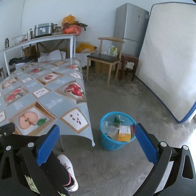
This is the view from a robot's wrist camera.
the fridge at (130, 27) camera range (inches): 57.5
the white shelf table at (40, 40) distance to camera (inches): 33.3
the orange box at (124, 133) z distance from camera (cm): 50.8
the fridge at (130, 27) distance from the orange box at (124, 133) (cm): 203.6
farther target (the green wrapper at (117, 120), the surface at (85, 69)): surface at (85, 69)
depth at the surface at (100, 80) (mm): 1555
